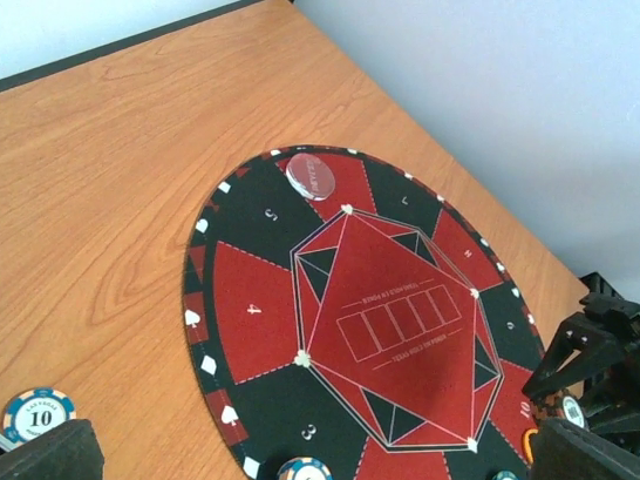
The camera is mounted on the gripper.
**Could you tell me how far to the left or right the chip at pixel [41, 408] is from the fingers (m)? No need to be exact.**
0.17 m left.

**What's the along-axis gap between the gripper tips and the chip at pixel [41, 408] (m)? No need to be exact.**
0.16 m.

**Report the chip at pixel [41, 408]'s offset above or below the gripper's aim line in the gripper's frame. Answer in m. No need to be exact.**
0.13 m down.

